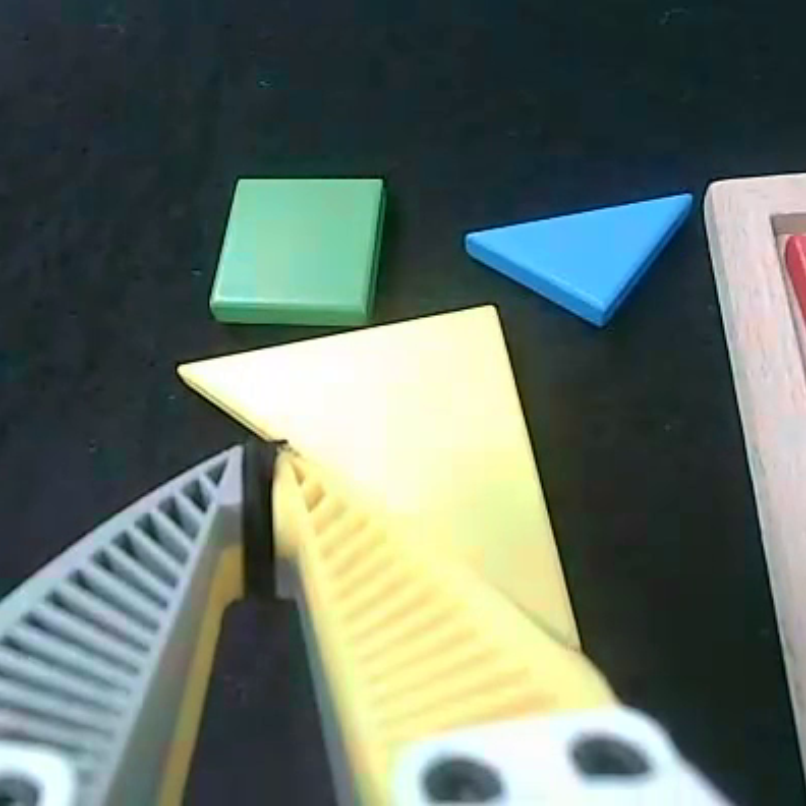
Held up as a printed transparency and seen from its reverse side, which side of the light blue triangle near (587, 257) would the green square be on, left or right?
Right
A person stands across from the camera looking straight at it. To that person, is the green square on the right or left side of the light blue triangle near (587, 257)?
Right
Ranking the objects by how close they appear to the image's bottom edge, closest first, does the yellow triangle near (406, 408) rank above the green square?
Yes
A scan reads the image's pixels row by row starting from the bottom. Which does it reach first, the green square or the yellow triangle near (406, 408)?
The yellow triangle
